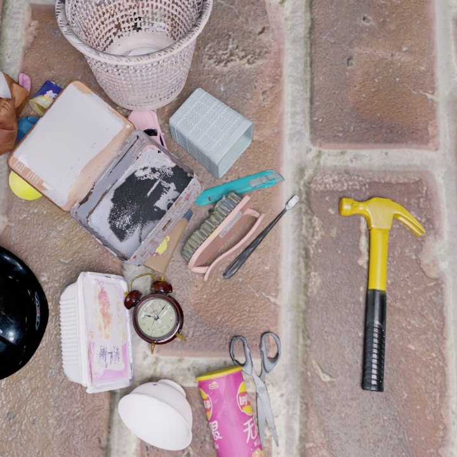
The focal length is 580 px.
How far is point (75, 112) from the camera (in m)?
0.950
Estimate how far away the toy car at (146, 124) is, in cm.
97.6
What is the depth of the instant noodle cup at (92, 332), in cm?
88.3
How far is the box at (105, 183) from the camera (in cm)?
90.6
